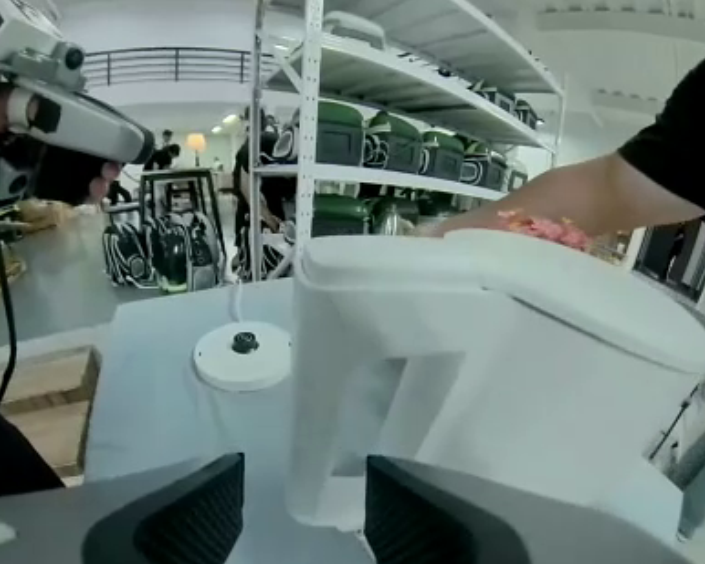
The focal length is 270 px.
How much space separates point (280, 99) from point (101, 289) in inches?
230.49

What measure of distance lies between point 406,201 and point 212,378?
1332 mm

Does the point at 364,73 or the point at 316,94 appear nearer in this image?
the point at 316,94

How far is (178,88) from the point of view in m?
4.796

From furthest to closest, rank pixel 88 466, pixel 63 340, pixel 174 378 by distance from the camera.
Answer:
pixel 63 340
pixel 174 378
pixel 88 466

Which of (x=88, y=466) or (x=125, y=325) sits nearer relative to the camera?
(x=88, y=466)

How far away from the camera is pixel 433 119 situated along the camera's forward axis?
1.709m

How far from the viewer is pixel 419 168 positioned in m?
1.355

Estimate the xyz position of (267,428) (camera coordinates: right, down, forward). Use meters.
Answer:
(-0.088, 0.156, 0.260)

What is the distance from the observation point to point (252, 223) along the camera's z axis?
1.393 m

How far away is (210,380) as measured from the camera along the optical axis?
0.981 feet

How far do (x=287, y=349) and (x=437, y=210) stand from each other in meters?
1.394

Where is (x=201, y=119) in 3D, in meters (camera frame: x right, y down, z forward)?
(-3.233, -3.814, 5.376)

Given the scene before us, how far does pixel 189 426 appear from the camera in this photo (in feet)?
0.785

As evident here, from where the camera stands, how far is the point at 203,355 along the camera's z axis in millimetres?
328

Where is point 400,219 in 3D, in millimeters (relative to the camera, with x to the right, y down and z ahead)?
(218, -280, 1260)

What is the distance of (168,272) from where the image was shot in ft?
4.294

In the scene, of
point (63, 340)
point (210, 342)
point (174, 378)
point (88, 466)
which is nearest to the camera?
point (88, 466)

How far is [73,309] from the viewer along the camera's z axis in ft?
3.959

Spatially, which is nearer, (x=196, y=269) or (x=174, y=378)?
(x=174, y=378)

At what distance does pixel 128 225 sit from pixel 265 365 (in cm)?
187.3

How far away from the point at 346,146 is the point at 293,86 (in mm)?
487

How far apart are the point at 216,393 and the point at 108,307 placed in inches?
64.13
